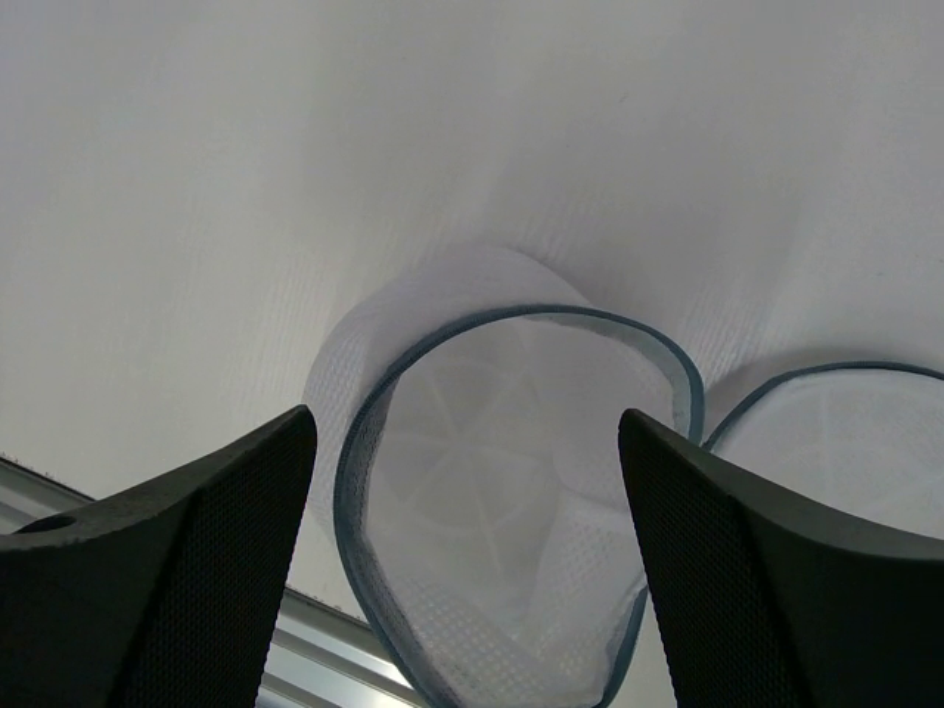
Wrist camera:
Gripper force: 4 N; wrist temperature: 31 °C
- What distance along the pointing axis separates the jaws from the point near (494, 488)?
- 50 mm
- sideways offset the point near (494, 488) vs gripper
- Right 13 mm
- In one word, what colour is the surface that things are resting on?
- White
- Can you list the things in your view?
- white mesh items with dark rims, black gripper fingers, metal rail
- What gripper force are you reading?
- My gripper force reading is 4 N.
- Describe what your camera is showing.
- Two black gripper fingers are positioned over a white mesh item with a dark blue-grey rim, with a similar item beside it on a pale surface.
